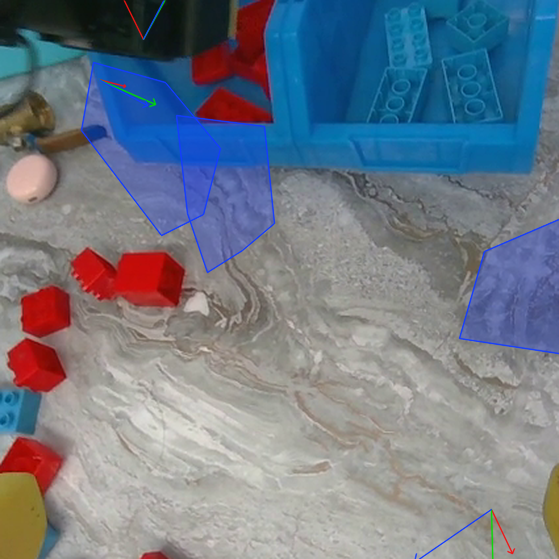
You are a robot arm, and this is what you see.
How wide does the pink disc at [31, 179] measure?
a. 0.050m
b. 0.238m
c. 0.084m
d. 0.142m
a.
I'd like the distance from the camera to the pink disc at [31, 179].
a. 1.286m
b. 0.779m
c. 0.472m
c.
